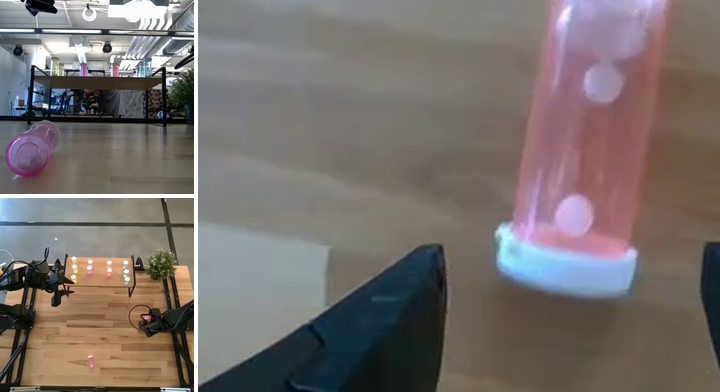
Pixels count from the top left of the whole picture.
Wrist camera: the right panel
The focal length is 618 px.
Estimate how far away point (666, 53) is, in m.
0.127
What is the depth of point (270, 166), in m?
0.143
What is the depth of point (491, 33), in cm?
13.2
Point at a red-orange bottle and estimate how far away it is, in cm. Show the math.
Location: (583, 115)
Edge pixels: (531, 109), (653, 126)
Apparent span = √((653 − 531)² + (126 − 109)²) = 123 px
Physical span ≈ 2.6 cm
Depth = focal length × physical span / apparent span = 618 × 2.6 / 123 = 13.1 cm
